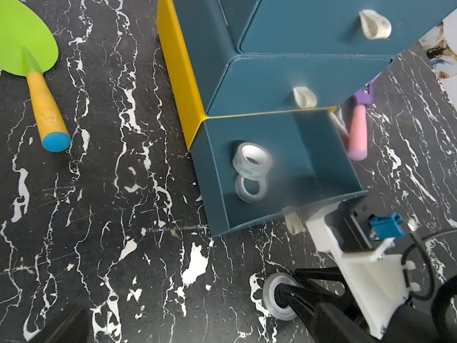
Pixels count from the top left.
The alignment correction needed for the green plastic trowel in the end effector's frame is 22 cm left and 10 cm up.
From the fingertips, the distance to the bottom drawer at (312, 176) comes to 30 cm.
The range from the camera to the green plastic trowel is 29 cm.
